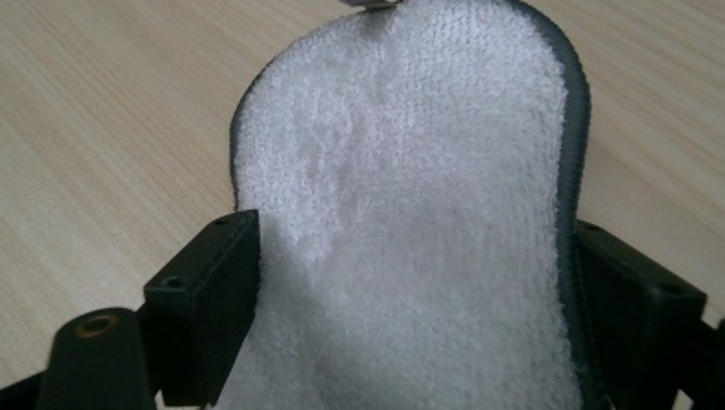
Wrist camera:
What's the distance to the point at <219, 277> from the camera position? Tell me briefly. 7.3 centimetres, roughly.
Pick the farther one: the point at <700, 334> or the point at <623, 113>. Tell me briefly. the point at <623, 113>
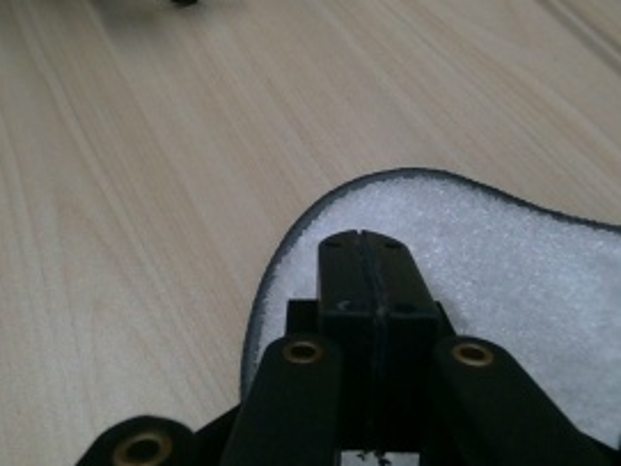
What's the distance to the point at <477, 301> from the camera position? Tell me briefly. 13.7 centimetres, roughly.
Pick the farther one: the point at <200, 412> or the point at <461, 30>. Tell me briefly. the point at <461, 30>
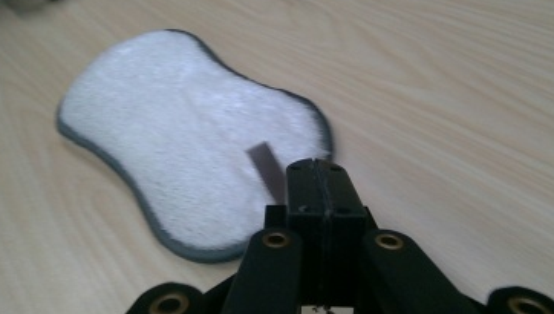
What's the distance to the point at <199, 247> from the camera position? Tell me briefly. 14.5 centimetres, roughly.
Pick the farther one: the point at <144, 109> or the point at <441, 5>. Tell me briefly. the point at <441, 5>
